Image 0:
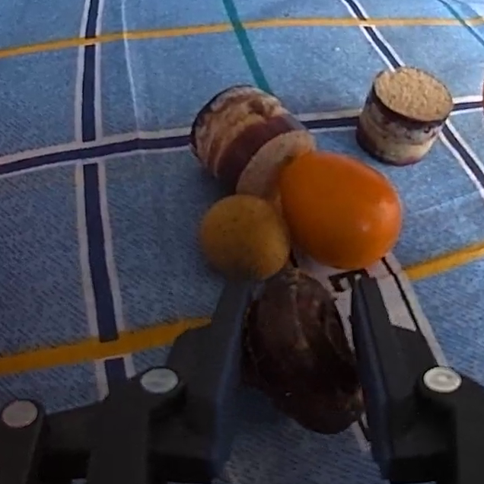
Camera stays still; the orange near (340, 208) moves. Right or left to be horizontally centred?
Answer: left
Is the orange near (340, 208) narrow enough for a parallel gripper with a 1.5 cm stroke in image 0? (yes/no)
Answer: no
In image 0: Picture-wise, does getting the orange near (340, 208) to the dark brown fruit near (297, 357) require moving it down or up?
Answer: down
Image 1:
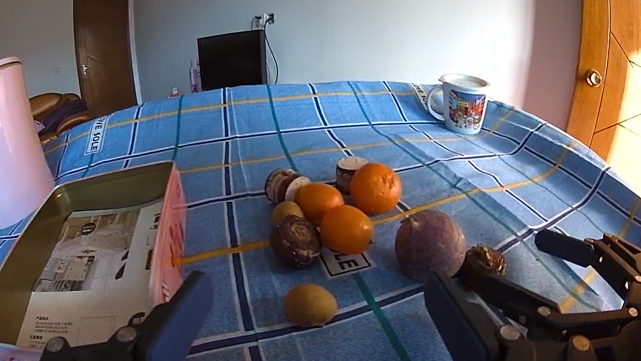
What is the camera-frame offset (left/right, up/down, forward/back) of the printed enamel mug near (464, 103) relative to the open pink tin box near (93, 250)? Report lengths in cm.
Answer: 46.0 to the right; 21.2 up; 24.1 forward
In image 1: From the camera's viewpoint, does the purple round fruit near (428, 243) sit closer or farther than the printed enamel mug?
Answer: closer
